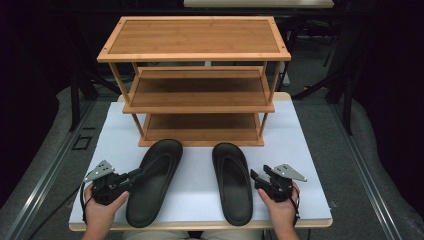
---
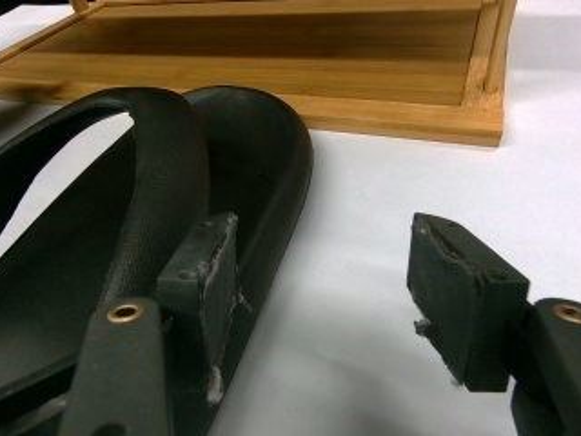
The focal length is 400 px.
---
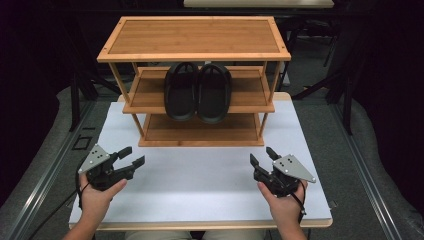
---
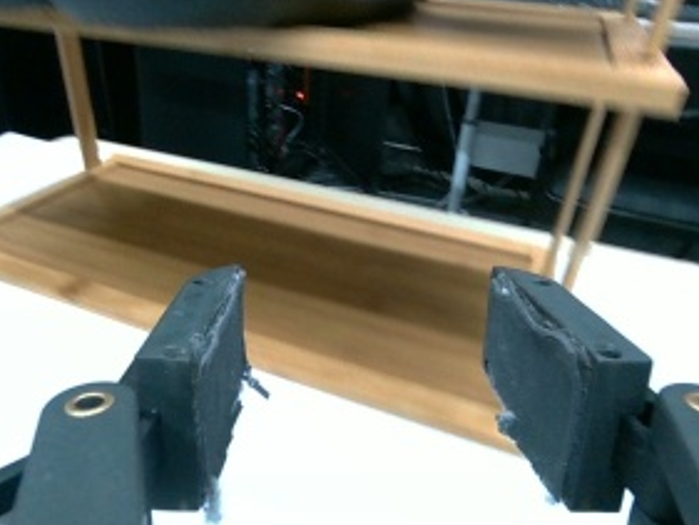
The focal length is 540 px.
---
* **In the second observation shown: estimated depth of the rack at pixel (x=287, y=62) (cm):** 28.3
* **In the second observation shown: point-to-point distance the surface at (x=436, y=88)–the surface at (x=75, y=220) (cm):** 20.1
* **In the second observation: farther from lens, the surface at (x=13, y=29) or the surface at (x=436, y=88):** surface at (x=13, y=29)
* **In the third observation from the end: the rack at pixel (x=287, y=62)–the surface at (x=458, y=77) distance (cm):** 11.6
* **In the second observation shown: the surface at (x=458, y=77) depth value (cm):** 23.4
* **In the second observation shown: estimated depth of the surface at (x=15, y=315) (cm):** 11.8
